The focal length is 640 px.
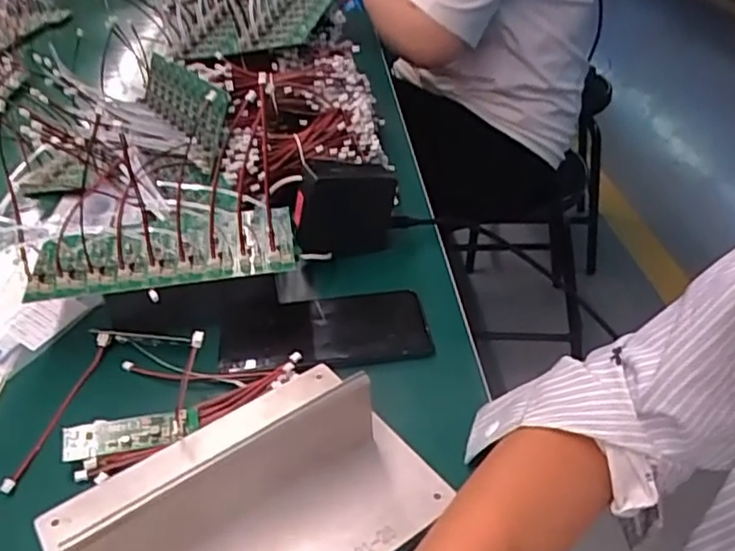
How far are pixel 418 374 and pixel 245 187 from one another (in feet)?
0.794

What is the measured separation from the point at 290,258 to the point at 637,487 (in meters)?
0.269

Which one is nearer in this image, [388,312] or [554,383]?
[554,383]

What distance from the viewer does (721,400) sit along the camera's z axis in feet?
0.999

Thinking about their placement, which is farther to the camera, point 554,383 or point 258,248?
point 258,248

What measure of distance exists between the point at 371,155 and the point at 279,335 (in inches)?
8.44

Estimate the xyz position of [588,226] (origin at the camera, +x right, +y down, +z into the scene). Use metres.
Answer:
(0.518, -0.114, 1.527)

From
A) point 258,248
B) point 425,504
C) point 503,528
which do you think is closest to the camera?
point 503,528

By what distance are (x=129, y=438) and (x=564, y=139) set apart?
0.893m

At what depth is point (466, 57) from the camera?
93.7cm

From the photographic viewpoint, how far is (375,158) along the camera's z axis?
0.619 m

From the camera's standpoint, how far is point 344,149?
0.604 meters

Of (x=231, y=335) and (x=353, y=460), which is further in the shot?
(x=231, y=335)

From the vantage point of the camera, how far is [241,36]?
2.185 feet

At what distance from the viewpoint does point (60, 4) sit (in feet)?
4.009

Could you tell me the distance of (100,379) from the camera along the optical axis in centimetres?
46.3

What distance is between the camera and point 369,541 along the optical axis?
0.342m

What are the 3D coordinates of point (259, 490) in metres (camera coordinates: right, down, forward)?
(-0.059, 0.118, 0.350)

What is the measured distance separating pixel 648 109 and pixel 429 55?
5.860 feet

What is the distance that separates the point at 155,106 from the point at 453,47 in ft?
1.587

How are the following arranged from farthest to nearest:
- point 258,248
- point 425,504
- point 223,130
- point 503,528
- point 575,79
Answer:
point 575,79 > point 223,130 > point 258,248 > point 425,504 > point 503,528

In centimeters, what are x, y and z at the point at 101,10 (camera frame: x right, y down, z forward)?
(-48.0, -48.0, 114.2)

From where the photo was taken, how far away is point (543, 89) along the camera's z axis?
998mm
